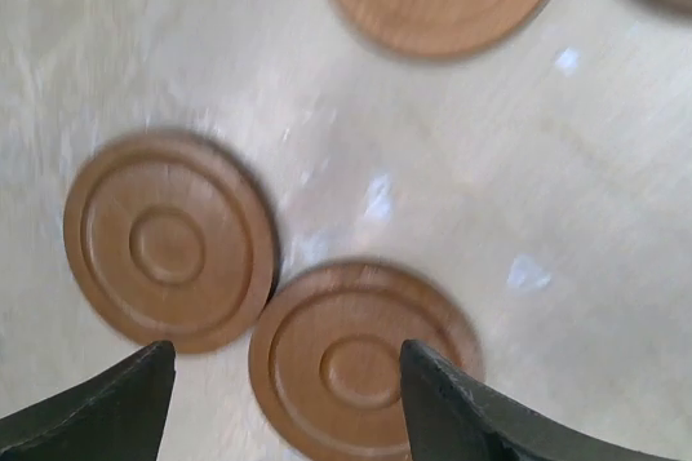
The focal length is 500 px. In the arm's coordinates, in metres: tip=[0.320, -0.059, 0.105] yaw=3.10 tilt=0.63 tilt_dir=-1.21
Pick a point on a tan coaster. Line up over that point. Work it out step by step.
Tan coaster: pixel (328, 337)
Going straight down, the gripper lands at: (343, 279)
Gap right in the picture ≈ -0.007 m
Gap up in the picture ≈ -0.028 m
Picture right, in the arm's axes = (cos(yaw), sin(yaw)) = (cos(3.10), sin(3.10)) = (-0.999, 0.042)
Picture up, in the arm's axes = (-sin(yaw), cos(yaw)) = (-0.042, -0.999)
Move = gap right × picture right + gap up × picture up = -0.007 × (-0.999, 0.042) + (-0.028) × (-0.042, -0.999) = (0.008, 0.028) m
Target = tip + move = (0.320, -0.059) + (0.008, 0.028) = (0.328, -0.031) m
Distance to move = √(0.008² + 0.028²) = 0.029 m
Lined up before the move (within 0.02 m)? 0.029 ≥ 0.02, so no
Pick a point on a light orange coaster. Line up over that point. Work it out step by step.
Light orange coaster: pixel (424, 4)
Going straight down, the gripper lands at: (343, 279)
Gap right in the picture ≈ 0.028 m
Gap up in the picture ≈ 0.110 m
Picture right, in the arm's axes = (cos(yaw), sin(yaw)) = (cos(3.10), sin(3.10)) = (-0.999, 0.042)
Picture up, in the arm's axes = (-sin(yaw), cos(yaw)) = (-0.042, -0.999)
Move = gap right × picture right + gap up × picture up = 0.028 × (-0.999, 0.042) + 0.110 × (-0.042, -0.999) = (-0.033, -0.109) m
Target = tip + move = (0.320, -0.059) + (-0.033, -0.109) = (0.287, -0.168) m
Distance to move = √((-0.033)² + (-0.109)²) = 0.114 m
Lined up before the move (within 0.02 m)? 0.114 ≥ 0.02, so no
